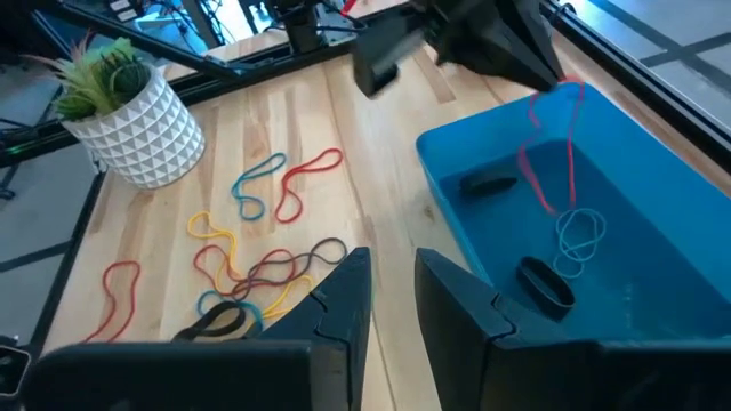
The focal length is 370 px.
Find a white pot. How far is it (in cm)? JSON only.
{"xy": [145, 140], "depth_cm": 47.4}
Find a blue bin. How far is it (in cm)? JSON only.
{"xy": [651, 287], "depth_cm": 30.2}
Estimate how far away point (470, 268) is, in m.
0.34
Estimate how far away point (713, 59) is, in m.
1.63
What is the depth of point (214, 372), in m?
0.03
